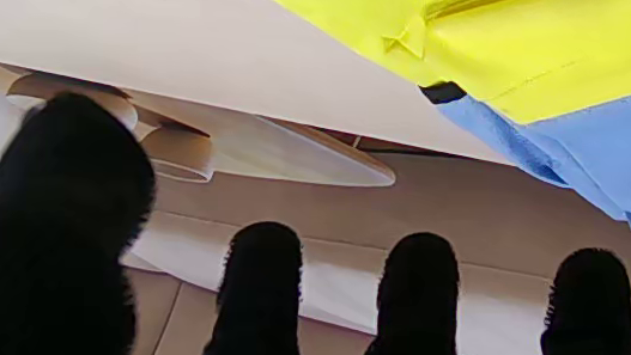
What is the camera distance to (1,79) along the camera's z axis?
104.6 centimetres

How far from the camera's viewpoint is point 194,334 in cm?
72.8

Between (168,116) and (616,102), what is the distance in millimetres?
739

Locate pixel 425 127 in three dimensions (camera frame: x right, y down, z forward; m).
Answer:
(0.094, -0.043, 0.546)

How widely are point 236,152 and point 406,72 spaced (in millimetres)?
574

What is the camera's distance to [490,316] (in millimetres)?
576

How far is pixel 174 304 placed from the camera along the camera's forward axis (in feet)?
2.482

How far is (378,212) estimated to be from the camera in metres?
0.670

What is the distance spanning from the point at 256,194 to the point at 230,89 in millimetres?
152

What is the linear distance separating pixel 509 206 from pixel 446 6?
0.398 meters

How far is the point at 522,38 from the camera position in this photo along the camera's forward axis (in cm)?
21.6

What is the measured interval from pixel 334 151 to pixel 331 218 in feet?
0.236

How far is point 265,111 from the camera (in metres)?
0.699

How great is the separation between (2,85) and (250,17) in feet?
2.342

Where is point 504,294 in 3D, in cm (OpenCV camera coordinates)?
(16.7, 10.3, 56.5)

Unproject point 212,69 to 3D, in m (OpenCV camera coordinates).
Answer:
(-0.093, -0.102, 0.629)

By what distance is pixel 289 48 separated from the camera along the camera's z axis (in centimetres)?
49.2

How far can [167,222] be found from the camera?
2.737 ft
